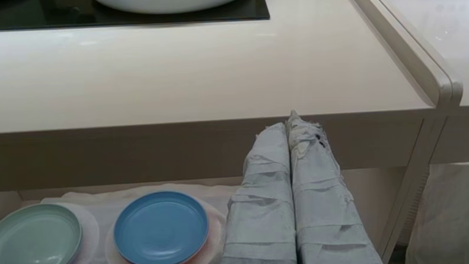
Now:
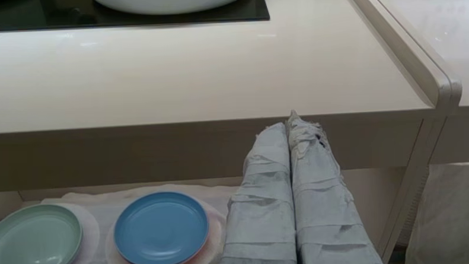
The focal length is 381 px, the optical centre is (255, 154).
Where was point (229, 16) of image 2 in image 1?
[229, 16]
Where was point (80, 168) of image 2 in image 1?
[80, 168]
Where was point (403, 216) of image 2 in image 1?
[403, 215]
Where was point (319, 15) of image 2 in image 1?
[320, 14]
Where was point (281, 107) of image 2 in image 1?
[281, 106]
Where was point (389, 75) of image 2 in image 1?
[389, 74]
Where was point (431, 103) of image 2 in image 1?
[432, 103]
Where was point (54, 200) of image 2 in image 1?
[53, 199]
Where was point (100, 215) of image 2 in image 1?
[100, 214]
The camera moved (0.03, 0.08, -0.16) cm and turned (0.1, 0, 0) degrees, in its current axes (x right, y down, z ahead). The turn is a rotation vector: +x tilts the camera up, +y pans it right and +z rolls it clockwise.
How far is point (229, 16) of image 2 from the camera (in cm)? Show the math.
Same point in image 1: (229, 16)
Lens distortion: small
Without the rotation = (229, 16) rotated by (-0.1, 0, 0) degrees = (229, 17)
Shift in y = 17 − 16 = 1 px, too small to triangulate
Estimated depth ≈ 63.6 cm
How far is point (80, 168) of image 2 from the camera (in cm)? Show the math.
Same point in image 1: (80, 168)
Lens distortion: small
Without the rotation = (80, 168) rotated by (-0.1, 0, 0) degrees = (80, 169)
Shift in y = 169 − 168 = 1 px, too small to triangulate
Estimated depth ≈ 45.3 cm
